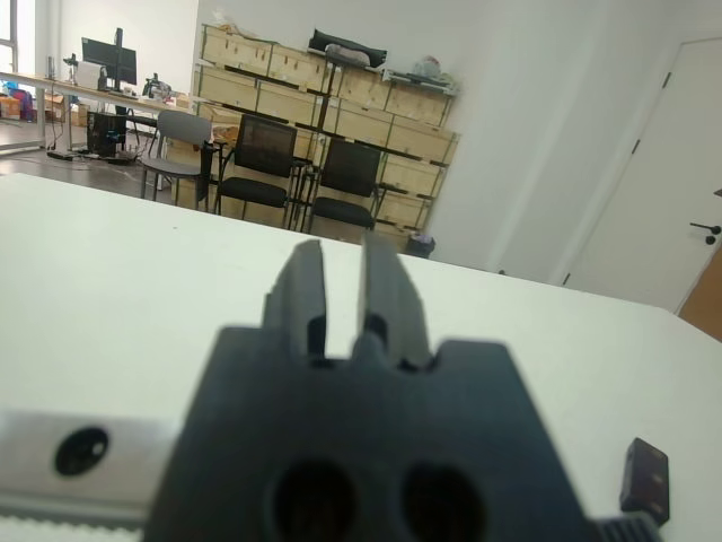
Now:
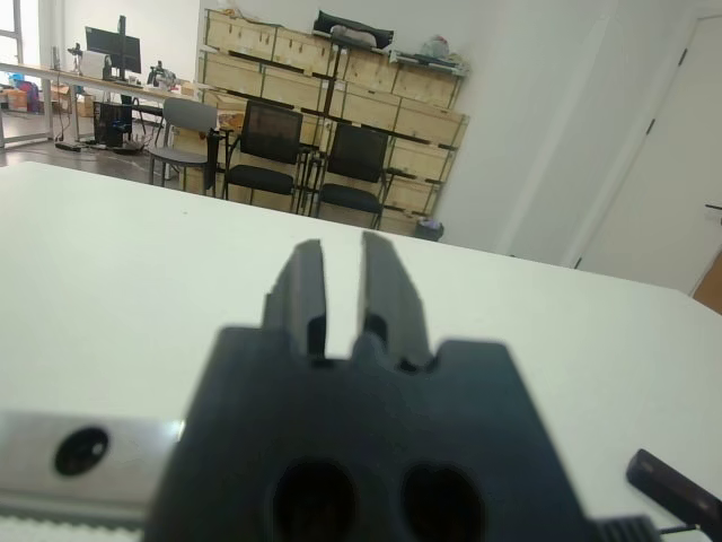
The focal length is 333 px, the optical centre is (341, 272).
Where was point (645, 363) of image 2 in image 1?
[632, 383]
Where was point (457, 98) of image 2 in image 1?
[448, 117]
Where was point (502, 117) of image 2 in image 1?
[492, 136]
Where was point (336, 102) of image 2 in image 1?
[330, 118]
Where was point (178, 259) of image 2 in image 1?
[168, 275]
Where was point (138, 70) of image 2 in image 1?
[133, 82]
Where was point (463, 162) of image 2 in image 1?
[454, 178]
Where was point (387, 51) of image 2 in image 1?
[380, 70]
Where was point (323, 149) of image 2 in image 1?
[316, 163]
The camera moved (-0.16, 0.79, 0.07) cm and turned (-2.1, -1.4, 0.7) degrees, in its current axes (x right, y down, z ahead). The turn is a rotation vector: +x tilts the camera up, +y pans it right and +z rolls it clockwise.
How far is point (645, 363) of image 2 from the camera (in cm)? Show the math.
In image 1: (632, 383)
Lens distortion: small
Without the rotation = (632, 383) rotated by (2.1, 1.4, -0.7) degrees = (644, 368)
Shift in y = 368 - 363 = 5 px, too small to triangulate
Depth: about 43.3 cm
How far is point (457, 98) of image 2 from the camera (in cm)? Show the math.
In image 1: (448, 117)
Lens distortion: small
Without the rotation = (448, 117) rotated by (2.1, 1.4, -0.7) degrees = (457, 99)
Shift in y = 99 - 98 = 1 px, too small to triangulate
Depth: about 291.5 cm
